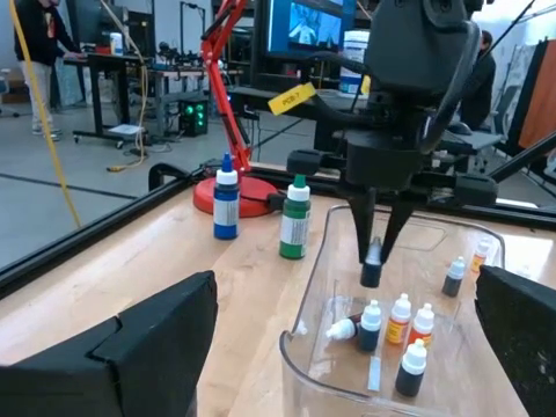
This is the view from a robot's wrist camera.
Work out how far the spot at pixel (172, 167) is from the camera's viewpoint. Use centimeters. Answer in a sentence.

The spot at pixel (172, 167) sits 68.7 centimeters from the camera.

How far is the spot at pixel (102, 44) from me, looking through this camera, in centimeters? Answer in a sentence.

The spot at pixel (102, 44) has a depth from the camera of 359.1 centimeters.

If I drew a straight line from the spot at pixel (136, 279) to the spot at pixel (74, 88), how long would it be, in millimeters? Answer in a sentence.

The vector from the spot at pixel (136, 279) to the spot at pixel (74, 88) has a length of 4585 millimeters.

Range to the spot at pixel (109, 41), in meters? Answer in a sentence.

Along the camera's viewing axis, the spot at pixel (109, 41) is 3.578 meters out.

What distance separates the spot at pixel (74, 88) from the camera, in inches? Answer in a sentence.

The spot at pixel (74, 88) has a depth from the camera of 168.3 inches.

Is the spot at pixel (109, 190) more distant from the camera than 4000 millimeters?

no

